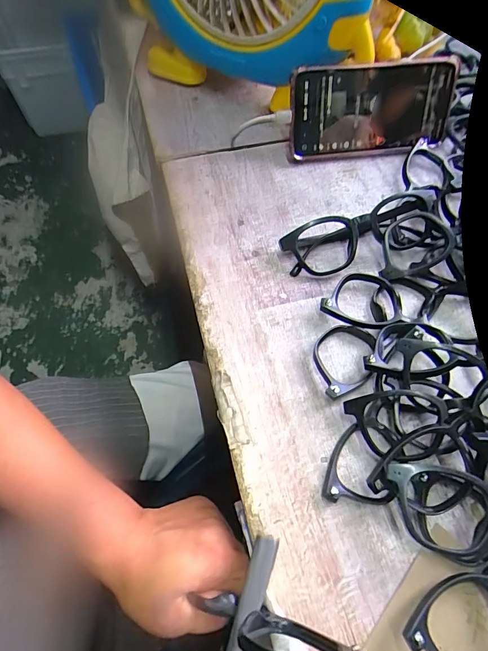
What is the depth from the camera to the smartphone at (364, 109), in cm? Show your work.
Edge pixels: (291, 116), (451, 102)
Actual size across the view ≈ 15.8 cm
Apparent size = sqrt((451 - 291)^2 + (116 - 102)^2) = 161 px
Focal length ≈ 380 px
Distance from the camera = focal length * actual size / apparent size = 380 * 15.8 / 161 = 37.3 cm
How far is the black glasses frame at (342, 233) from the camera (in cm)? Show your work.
Edge pixels: (281, 251), (432, 195)
Actual size across the view ≈ 14.1 cm
Apparent size = sqrt((432 - 281)^2 + (251 - 195)^2) = 161 px
Distance from the camera = focal length * actual size / apparent size = 380 * 14.1 / 161 = 33.3 cm
